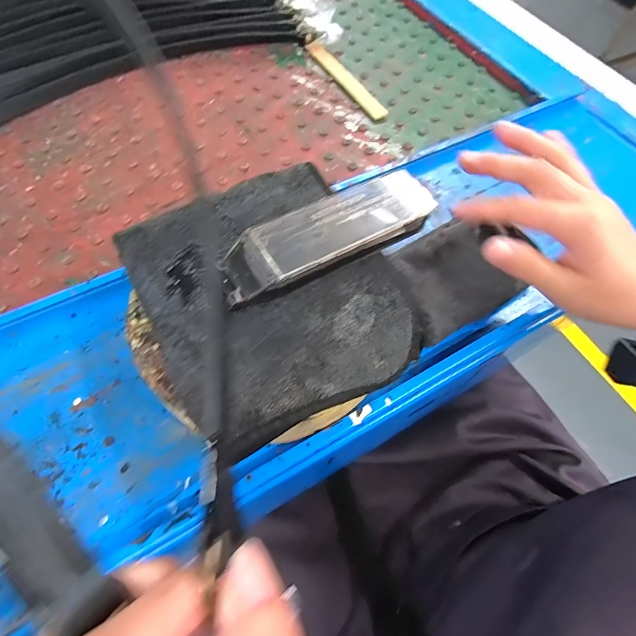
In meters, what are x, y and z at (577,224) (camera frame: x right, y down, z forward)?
(0.149, -0.054, 0.225)

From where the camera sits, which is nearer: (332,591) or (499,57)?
(332,591)

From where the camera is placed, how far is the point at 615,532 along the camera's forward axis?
0.707ft

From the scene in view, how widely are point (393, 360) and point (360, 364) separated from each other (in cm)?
2.1

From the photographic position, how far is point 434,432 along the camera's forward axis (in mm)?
484

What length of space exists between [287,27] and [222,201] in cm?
39.8

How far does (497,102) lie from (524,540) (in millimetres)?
484

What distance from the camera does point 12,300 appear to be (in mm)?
332

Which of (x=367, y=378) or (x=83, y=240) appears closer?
(x=367, y=378)

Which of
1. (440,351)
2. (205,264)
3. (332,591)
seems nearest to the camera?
(205,264)

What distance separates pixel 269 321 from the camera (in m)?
0.234

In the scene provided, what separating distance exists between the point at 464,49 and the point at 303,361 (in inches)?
21.71

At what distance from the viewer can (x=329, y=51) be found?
1.708 feet

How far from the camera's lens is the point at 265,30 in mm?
531

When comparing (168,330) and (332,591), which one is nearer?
(168,330)

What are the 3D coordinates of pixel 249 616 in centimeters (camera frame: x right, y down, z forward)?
(-1.8, 7.8, 10.2)

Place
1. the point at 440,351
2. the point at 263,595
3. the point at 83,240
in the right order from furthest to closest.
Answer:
the point at 83,240
the point at 440,351
the point at 263,595

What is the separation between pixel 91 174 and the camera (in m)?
0.403

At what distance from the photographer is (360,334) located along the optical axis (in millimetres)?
231

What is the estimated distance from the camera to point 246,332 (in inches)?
9.08

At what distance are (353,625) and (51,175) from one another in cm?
55.3

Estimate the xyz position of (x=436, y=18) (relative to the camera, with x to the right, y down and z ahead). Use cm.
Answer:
(17.3, -43.6, 56.9)

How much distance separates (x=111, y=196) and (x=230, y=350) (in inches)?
10.47
